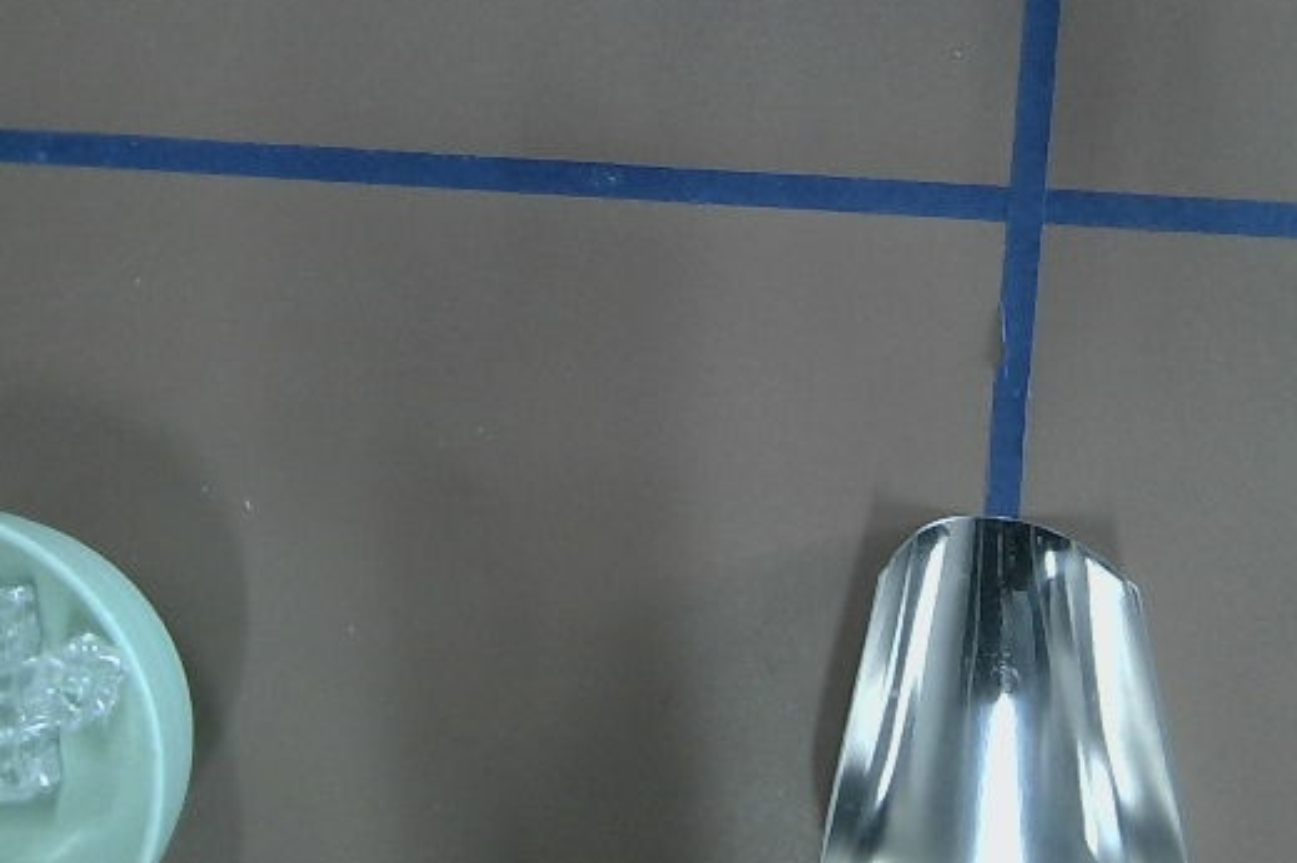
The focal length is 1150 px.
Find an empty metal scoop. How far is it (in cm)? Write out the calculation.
Position in the image: (1006, 784)
Edges: (841, 748), (1166, 748)
Size in pixels = 1166 − 841 = 325 px
Actual size ≈ 8.8 cm
Distance from the camera = focal length × actual size ÷ size in pixels = 1150 × 8.8 ÷ 325 = 31.1 cm
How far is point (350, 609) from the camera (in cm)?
34.1
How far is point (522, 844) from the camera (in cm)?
34.1
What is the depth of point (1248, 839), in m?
0.332
